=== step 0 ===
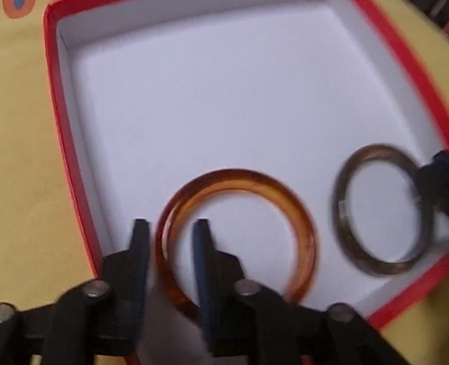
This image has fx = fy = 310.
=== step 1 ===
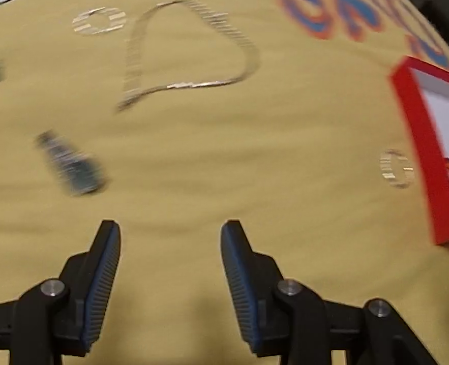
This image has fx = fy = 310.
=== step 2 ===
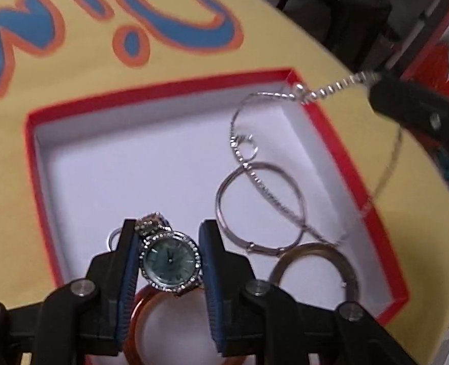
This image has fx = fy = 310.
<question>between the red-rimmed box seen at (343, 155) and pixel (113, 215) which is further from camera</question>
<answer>the red-rimmed box seen at (343, 155)</answer>
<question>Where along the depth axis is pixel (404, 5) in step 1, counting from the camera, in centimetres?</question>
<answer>46.9 cm</answer>
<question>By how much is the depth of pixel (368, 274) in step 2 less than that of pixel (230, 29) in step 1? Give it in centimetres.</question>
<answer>5.6 cm</answer>
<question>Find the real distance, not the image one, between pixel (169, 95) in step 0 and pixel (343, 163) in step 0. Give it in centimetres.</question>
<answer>10.5 cm</answer>
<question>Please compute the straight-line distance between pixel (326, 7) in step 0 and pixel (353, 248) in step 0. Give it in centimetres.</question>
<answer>17.8 cm</answer>
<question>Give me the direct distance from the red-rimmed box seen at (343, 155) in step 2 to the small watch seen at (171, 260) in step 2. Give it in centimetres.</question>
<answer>16.4 cm</answer>
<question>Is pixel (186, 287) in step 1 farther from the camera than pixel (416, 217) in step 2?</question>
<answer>no</answer>
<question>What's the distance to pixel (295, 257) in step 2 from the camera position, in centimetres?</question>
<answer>21.0 cm</answer>
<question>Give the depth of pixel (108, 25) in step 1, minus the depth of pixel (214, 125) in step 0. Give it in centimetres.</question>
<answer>7.5 cm</answer>
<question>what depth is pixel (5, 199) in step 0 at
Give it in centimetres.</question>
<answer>12.8 cm</answer>
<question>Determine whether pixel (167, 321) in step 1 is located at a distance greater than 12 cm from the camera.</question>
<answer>yes</answer>
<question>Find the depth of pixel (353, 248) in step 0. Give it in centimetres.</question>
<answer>15.1 cm</answer>
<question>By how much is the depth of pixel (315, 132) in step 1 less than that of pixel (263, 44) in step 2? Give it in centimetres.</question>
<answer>6.0 cm</answer>
